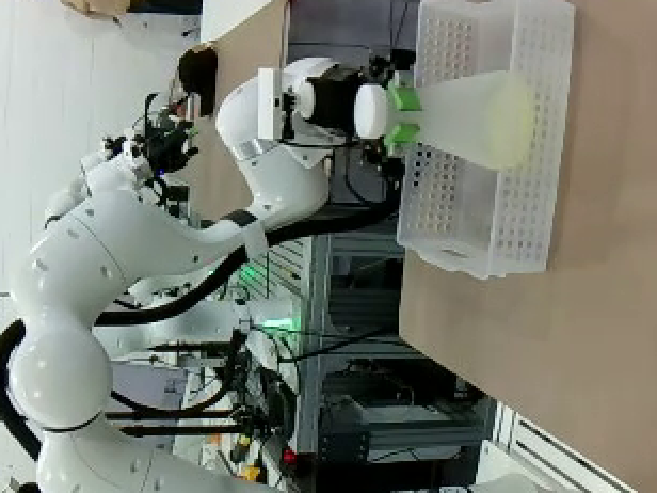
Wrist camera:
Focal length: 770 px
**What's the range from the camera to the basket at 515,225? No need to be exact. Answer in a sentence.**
The camera is 28 inches from the basket at 515,225.

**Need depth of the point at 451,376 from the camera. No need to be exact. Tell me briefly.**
Somewhere near 97 inches.

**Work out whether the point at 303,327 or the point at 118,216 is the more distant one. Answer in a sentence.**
That would be the point at 303,327.

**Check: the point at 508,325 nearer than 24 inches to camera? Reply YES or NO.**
NO

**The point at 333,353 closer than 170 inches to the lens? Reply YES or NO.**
YES

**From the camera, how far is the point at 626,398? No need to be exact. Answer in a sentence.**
It's 25 inches away.

